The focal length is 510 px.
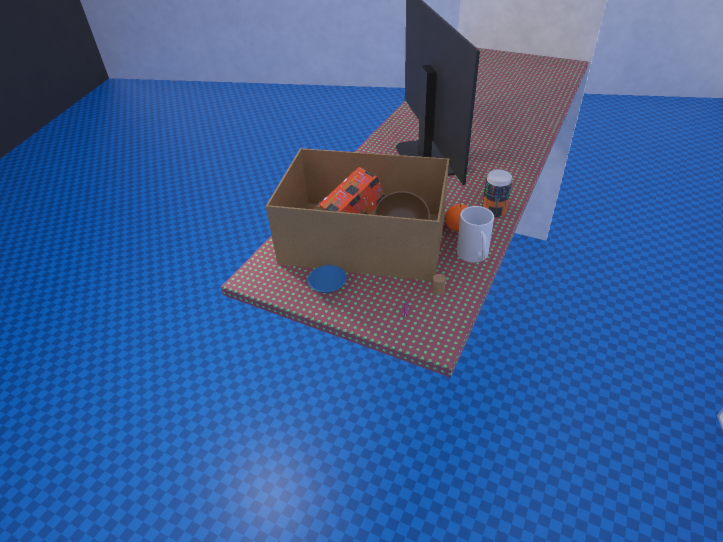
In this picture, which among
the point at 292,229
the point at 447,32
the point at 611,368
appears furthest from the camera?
the point at 611,368

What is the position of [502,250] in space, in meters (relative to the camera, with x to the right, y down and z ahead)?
(0.343, -0.050, 1.247)

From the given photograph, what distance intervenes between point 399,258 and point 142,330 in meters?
1.68

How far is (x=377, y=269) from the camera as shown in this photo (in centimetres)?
118.8

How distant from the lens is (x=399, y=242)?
1121mm

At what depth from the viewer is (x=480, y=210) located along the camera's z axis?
1204 millimetres

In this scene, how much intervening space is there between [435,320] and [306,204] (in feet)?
1.74

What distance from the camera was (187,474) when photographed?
6.106 feet

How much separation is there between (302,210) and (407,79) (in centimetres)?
78.0

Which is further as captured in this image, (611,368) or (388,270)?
(611,368)

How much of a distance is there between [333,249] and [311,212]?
10.8 centimetres

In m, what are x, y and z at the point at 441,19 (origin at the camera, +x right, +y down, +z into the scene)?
(0.200, -0.628, 1.273)

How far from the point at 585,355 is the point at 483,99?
3.762 ft

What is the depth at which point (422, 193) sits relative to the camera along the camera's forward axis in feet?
4.36

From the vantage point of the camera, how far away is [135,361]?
225.4cm

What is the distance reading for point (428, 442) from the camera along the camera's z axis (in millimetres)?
1912

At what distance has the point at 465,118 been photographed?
123.1cm

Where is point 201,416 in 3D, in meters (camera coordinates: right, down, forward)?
(-0.630, 0.572, 2.036)

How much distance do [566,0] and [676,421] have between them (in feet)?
5.51

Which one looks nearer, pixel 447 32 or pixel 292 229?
pixel 292 229

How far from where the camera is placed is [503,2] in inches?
83.36

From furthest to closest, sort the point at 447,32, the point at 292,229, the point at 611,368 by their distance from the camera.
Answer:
the point at 611,368, the point at 447,32, the point at 292,229

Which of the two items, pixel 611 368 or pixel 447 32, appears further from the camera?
pixel 611 368
